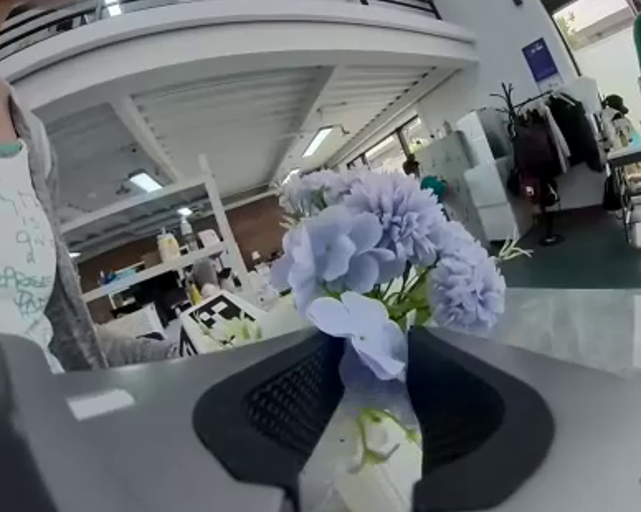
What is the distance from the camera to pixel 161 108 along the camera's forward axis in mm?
2089

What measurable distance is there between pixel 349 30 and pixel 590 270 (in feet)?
9.307

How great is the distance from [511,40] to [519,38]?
0.107 meters

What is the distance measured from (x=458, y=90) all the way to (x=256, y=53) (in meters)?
2.786

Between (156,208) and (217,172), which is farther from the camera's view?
(217,172)

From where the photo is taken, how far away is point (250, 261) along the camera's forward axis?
20.720 feet

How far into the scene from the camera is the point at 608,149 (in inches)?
46.35

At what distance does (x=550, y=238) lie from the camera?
1.890 metres

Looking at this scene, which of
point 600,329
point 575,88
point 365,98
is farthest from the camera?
point 365,98

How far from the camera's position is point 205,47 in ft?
4.364

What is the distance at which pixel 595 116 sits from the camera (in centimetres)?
123.3

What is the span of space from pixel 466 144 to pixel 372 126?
2.382m

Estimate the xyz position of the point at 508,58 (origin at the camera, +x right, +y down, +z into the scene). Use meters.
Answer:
(2.109, -2.263, 1.786)

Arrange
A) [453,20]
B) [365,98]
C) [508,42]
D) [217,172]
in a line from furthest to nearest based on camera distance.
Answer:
[217,172], [365,98], [453,20], [508,42]

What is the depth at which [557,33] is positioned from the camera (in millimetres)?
1181

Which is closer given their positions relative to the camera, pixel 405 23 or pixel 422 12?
pixel 405 23

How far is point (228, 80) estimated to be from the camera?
6.700ft

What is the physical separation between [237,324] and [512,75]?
348.0cm

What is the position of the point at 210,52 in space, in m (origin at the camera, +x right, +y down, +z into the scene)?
(-0.830, -1.318, 1.346)

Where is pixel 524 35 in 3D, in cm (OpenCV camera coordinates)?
(216.0, -239.1, 146.9)

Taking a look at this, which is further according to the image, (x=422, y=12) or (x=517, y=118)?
(x=422, y=12)

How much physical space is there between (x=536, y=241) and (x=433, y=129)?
241.0 cm

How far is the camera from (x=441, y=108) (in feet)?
9.875
